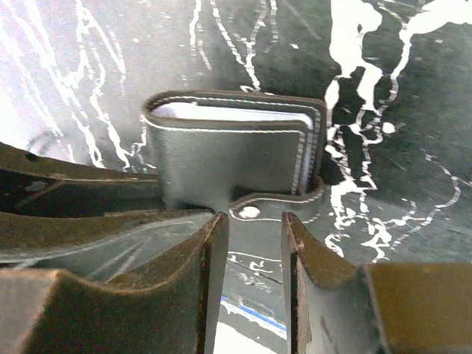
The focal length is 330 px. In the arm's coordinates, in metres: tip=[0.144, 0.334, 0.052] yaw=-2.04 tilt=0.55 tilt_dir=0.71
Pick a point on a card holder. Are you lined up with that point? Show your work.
Card holder: pixel (239, 162)
Where the gripper would land: (262, 206)
Gap right in the picture: about -0.010 m
Gap up in the picture: about 0.025 m
Picture right, in the arm's axes = (cos(yaw), sin(yaw)) = (cos(-2.04), sin(-2.04)) = (-0.452, -0.892)
Picture up, in the arm's axes = (-sin(yaw), cos(yaw)) = (0.892, -0.452)
Move = gap right * picture right + gap up * picture up = -0.010 * (-0.452, -0.892) + 0.025 * (0.892, -0.452) = (0.027, -0.002) m
New position = tip + move = (0.144, 0.334) + (0.027, -0.002) = (0.171, 0.332) m
Length of the move = sqrt(0.027^2 + (-0.002)^2) = 0.027 m
Lined up (within 0.02 m)? 0.027 >= 0.02, so no
